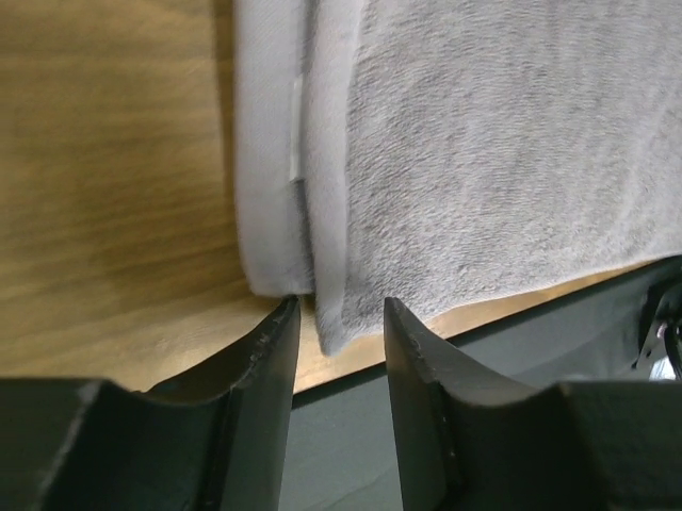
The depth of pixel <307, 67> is 11.3 cm.
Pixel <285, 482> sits 18.5 cm from the camera.
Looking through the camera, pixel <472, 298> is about 18.3 cm away.
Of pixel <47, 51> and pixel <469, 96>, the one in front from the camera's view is pixel <47, 51>.
